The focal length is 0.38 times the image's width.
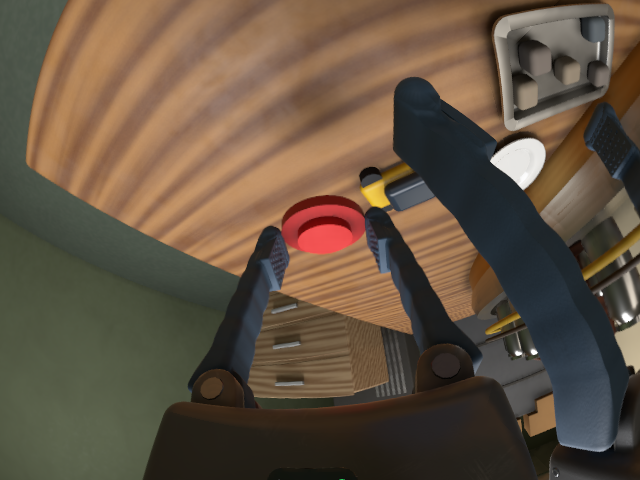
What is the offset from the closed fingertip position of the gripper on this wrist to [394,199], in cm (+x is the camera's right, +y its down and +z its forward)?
(8.5, -4.7, 10.5)

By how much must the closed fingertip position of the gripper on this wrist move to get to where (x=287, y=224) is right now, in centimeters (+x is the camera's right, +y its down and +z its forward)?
(-2.5, -0.8, -1.6)

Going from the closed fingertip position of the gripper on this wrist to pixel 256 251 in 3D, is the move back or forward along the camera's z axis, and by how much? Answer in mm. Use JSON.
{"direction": "back", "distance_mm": 20}

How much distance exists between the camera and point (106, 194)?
25.4cm

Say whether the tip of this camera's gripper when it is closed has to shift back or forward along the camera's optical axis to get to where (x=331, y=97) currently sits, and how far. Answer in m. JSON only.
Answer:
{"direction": "forward", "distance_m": 0.028}

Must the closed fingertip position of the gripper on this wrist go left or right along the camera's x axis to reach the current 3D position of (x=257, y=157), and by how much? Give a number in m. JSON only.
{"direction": "left", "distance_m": 0.073}

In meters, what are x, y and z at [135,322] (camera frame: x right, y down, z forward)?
(-1.934, 0.865, 1.972)

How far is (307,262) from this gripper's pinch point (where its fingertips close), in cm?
31.0

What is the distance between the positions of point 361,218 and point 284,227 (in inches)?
2.05

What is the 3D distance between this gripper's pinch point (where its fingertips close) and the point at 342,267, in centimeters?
34.9

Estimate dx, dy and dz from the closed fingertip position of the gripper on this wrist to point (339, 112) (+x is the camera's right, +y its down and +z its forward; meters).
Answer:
(0.015, -0.123, 0.043)

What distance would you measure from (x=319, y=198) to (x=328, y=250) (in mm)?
46

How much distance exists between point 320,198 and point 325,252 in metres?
0.049

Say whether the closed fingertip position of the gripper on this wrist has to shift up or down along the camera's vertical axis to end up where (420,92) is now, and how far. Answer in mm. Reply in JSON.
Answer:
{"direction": "up", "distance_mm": 46}

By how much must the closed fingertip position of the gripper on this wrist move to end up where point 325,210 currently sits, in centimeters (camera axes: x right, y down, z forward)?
(0.0, -1.7, -2.4)

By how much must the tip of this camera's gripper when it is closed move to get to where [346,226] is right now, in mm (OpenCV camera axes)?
(13, -7, -17)

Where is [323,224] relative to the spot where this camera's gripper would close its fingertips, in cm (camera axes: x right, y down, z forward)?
(-0.2, -0.8, -2.3)

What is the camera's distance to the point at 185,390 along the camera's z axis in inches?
83.16

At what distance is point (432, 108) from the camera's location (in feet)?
0.209

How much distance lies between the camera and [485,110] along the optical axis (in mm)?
212
